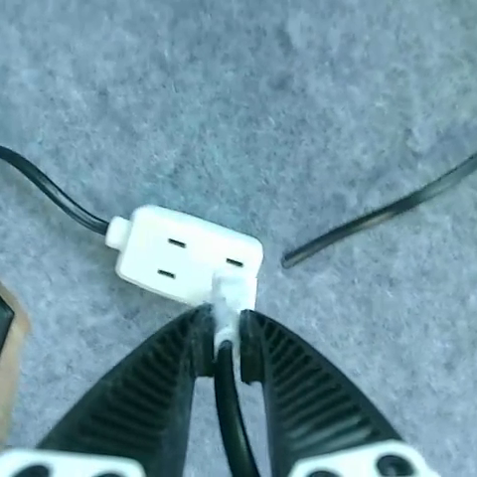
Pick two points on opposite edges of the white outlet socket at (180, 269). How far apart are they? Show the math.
True size ≈ 2.9 cm
Edge pixels: (171, 298), (199, 217)
Size in the image = √((199 - 171)² + (298 - 217)²) = 86 px
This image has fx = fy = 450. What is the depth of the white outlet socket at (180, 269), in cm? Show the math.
Distance = focal length × true size / size in the image = 450 × 2.9 / 86 = 15.2 cm
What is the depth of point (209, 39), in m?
0.156
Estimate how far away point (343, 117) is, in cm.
16.2
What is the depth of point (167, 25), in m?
0.155
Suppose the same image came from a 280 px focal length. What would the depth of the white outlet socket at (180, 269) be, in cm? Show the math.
Distance = focal length × true size / size in the image = 280 × 2.9 / 86 = 9.4 cm
